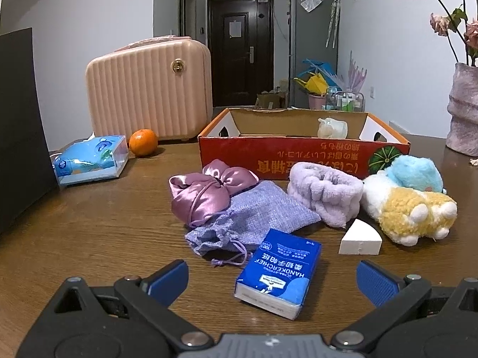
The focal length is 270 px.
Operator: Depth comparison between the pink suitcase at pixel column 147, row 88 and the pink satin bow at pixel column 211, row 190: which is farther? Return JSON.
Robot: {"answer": "pink suitcase"}
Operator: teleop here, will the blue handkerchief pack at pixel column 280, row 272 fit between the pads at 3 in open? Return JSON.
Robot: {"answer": true}
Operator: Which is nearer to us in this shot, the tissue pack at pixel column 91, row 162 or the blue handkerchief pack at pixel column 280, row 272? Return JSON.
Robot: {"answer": "blue handkerchief pack"}
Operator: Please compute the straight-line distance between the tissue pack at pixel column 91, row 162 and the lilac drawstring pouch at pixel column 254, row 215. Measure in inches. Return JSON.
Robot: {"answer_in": 13.2}
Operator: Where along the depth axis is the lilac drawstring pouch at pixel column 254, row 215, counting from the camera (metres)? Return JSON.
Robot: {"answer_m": 0.276}
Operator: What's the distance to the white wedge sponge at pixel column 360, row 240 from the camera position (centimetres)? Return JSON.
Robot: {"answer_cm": 25.8}
